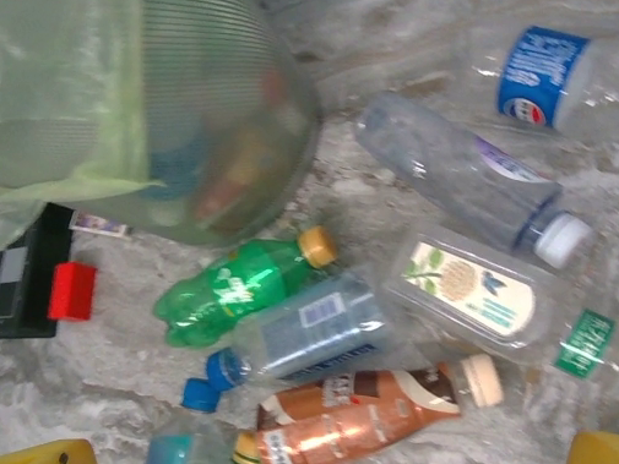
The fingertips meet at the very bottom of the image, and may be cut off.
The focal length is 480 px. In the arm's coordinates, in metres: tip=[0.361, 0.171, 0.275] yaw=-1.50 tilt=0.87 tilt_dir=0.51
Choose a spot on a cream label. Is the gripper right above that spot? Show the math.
Cream label: at (488, 296)
Where the gripper would land: (512, 441)
Error right in the picture ≈ 0.005 m, after correcting for the viewing angle (in raw pixels, the point is left of the landing spot)
Error up in the picture ≈ 0.081 m
Picture right, in the arm's axes = (cos(yaw), sin(yaw)) = (cos(-1.50), sin(-1.50)) = (0.071, -0.997)
Picture up, in the arm's axes = (-sin(yaw), cos(yaw)) = (0.997, 0.071)
Move = error right × picture right + error up × picture up = 0.005 × (0.071, -0.997) + 0.081 × (0.997, 0.071) = (0.081, 0.001) m
Target = tip + move = (0.361, 0.171) + (0.081, 0.001) = (0.442, 0.172) m
Distance to move = √(0.081² + 0.001²) = 0.081 m
Lined up (within 0.02 m)? 0.081 ≥ 0.02, so no
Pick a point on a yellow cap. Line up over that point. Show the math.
Yellow cap: at (316, 244)
Where the gripper would land: (512, 441)
Error right in the picture ≈ -0.115 m
Error up in the picture ≈ 0.144 m
Picture right, in the arm's axes = (cos(yaw), sin(yaw)) = (cos(-1.50), sin(-1.50)) = (0.071, -0.997)
Picture up, in the arm's axes = (-sin(yaw), cos(yaw)) = (0.997, 0.071)
Move = error right × picture right + error up × picture up = -0.115 × (0.071, -0.997) + 0.144 × (0.997, 0.071) = (0.135, 0.125) m
Target = tip + move = (0.361, 0.171) + (0.135, 0.125) = (0.496, 0.296) m
Distance to move = √(0.135² + 0.125²) = 0.184 m
Already lined up (within 0.02 m)? 0.184 ≥ 0.02, so no
